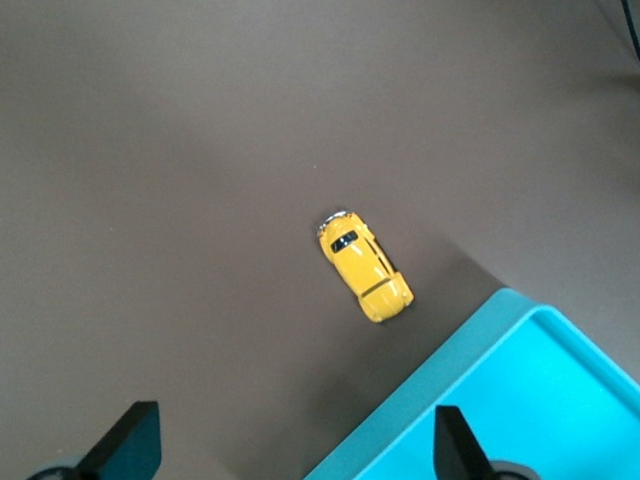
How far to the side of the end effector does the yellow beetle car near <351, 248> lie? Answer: right 0.030m
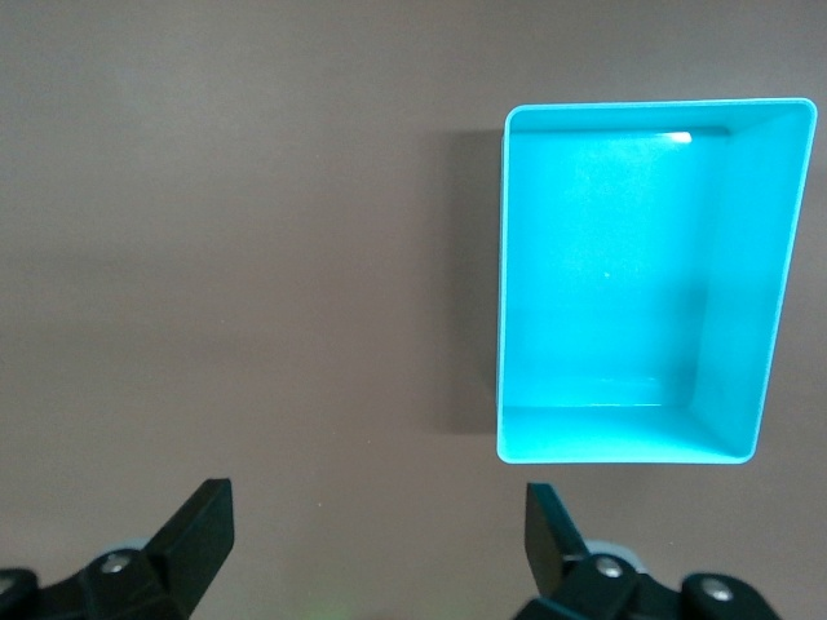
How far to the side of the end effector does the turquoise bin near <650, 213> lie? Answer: right 0.251m
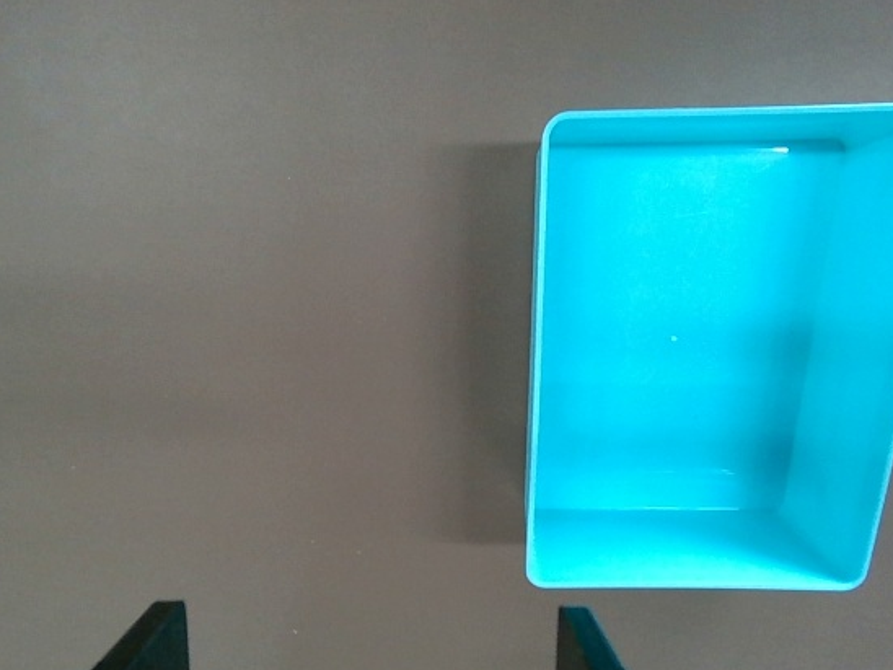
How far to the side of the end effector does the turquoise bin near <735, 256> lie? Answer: right 0.253m
